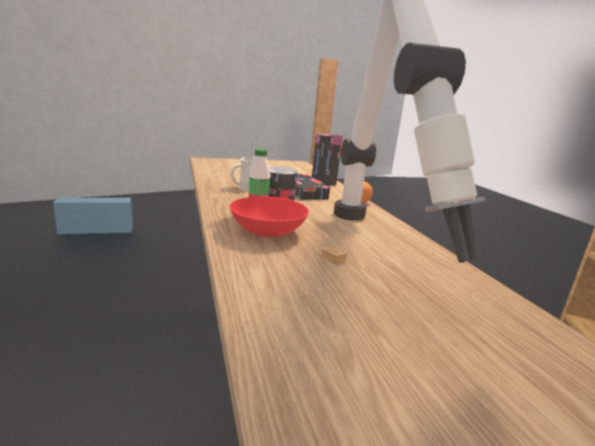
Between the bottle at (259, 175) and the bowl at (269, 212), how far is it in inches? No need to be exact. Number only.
4
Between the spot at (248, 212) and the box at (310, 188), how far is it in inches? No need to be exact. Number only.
11
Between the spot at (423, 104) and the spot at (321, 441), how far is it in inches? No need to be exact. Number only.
16
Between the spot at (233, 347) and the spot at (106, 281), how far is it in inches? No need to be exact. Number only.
85
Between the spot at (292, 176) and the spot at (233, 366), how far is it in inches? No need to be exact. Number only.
23
